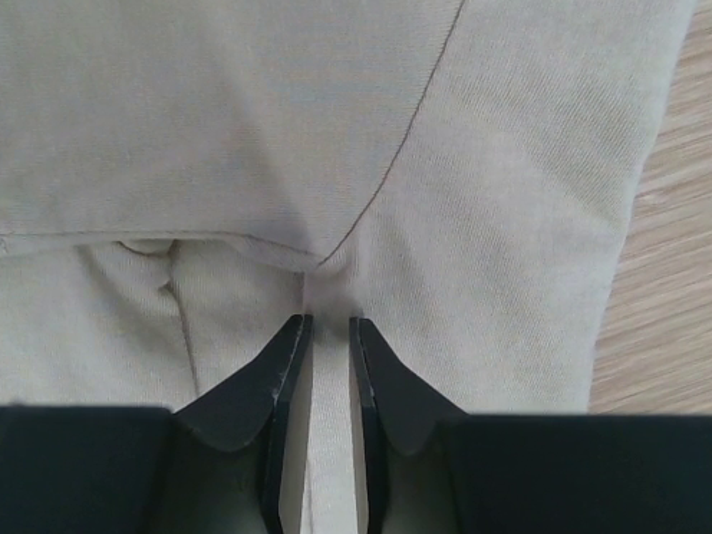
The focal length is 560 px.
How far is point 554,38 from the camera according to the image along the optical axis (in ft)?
0.42

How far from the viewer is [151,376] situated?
0.15 m

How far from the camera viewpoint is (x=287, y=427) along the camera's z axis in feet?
0.29

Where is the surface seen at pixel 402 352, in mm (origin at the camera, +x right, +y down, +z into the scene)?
(13, 24, 162)

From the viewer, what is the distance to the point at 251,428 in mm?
76

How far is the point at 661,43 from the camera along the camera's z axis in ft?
0.44

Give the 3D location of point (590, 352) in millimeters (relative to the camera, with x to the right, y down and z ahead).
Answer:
(72, 26, 175)

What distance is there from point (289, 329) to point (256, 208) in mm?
31

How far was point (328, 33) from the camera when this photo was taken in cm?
12.2

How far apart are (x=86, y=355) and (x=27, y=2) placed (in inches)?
3.37

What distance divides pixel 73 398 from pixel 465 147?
0.12 metres

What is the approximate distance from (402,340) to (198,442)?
121 mm

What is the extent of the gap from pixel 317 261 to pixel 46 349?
0.247 feet

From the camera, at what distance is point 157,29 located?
0.12 m

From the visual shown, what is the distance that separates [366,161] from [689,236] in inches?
4.04

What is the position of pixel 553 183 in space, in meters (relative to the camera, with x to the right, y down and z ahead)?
(0.050, -0.022, 0.145)

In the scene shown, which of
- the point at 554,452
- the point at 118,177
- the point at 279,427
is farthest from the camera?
the point at 118,177

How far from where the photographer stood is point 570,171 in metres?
0.14

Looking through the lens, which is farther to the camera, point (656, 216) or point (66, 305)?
point (656, 216)

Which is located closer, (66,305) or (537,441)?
(537,441)

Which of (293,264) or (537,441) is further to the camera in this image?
(293,264)

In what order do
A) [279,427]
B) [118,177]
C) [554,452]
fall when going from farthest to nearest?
[118,177], [279,427], [554,452]

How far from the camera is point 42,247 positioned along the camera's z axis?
0.13 metres
